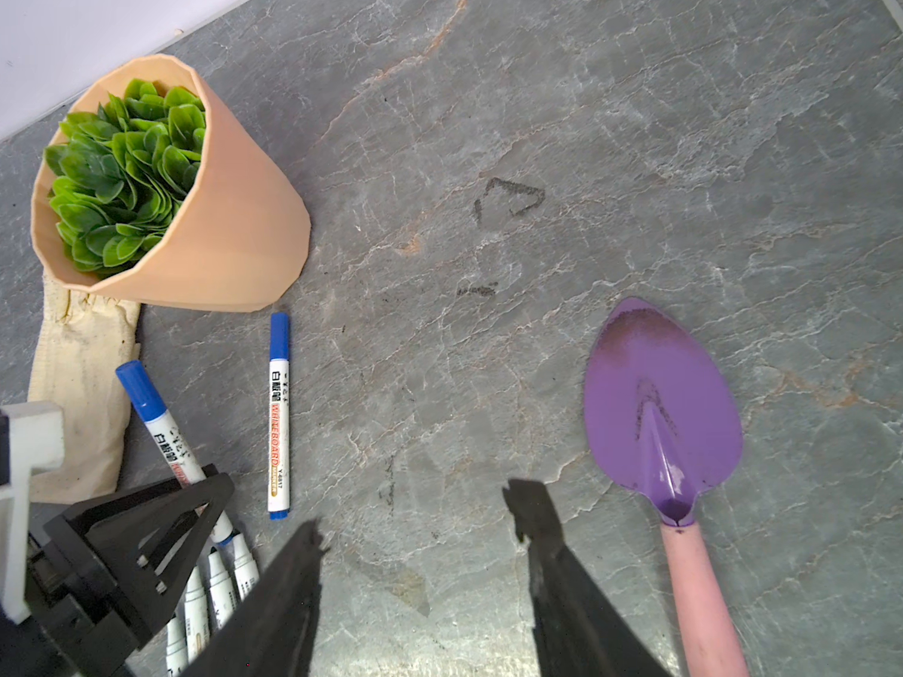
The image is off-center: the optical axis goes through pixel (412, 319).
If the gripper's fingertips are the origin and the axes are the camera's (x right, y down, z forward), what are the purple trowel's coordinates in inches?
4.7, -0.1, 4.2
